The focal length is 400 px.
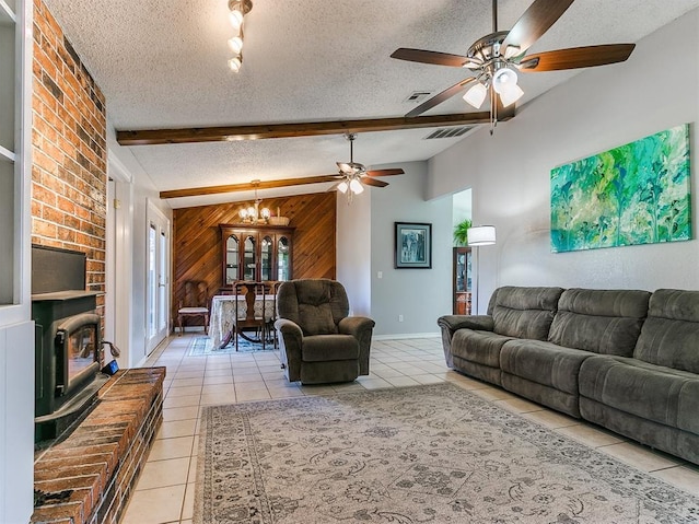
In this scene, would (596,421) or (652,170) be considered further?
(652,170)

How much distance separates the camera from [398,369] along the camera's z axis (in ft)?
14.6

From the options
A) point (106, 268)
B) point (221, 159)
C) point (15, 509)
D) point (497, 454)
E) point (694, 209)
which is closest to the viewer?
point (15, 509)

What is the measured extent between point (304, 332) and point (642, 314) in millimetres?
2960

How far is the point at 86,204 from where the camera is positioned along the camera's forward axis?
2.66 m

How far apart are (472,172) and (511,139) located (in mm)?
829

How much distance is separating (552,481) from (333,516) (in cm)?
114

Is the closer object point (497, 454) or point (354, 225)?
point (497, 454)

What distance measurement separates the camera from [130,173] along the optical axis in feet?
13.6

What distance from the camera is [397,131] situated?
195 inches

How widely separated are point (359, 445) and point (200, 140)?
312 cm

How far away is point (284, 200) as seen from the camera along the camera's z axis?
8231mm

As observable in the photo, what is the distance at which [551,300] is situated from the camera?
12.4 feet

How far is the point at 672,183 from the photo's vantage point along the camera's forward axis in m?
3.02

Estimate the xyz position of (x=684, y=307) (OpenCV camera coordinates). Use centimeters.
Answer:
(226, 31, 267)

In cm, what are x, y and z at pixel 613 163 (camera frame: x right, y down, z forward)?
(234, -87, 351)

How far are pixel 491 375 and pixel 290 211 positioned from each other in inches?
223

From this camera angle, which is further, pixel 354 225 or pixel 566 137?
pixel 354 225

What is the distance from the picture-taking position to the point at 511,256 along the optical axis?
4.88m

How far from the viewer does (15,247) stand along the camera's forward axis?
1189 mm

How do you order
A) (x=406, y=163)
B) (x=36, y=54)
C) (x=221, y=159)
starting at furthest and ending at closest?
(x=406, y=163)
(x=221, y=159)
(x=36, y=54)

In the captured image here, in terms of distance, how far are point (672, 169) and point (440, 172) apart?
3.61 m

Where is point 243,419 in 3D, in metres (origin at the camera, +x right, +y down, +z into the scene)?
(-0.78, 1.15, 2.90)
